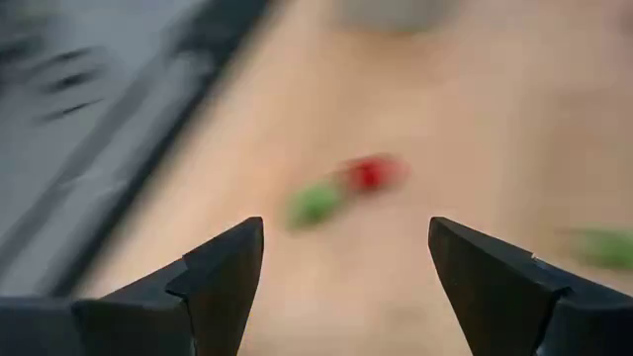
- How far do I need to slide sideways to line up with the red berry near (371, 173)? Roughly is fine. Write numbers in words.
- right thirty-one millimetres
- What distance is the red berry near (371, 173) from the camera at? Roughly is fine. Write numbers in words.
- two hundred fifty-eight millimetres
